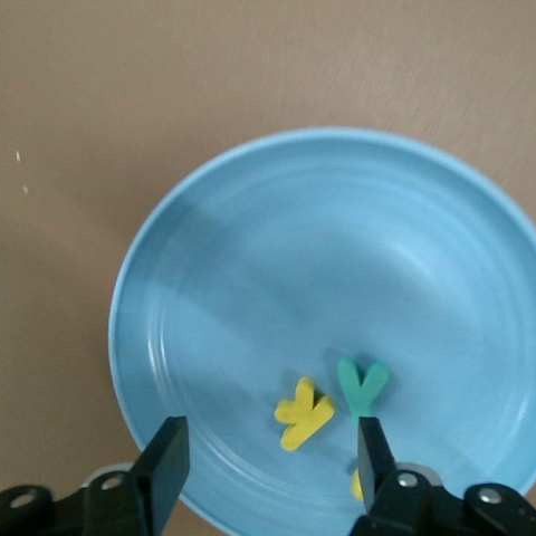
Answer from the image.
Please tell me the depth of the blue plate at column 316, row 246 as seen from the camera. Approximately 19.2 cm
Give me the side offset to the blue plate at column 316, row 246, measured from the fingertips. 1.8 cm right
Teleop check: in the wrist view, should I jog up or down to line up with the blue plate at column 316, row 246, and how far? 7.1 cm up
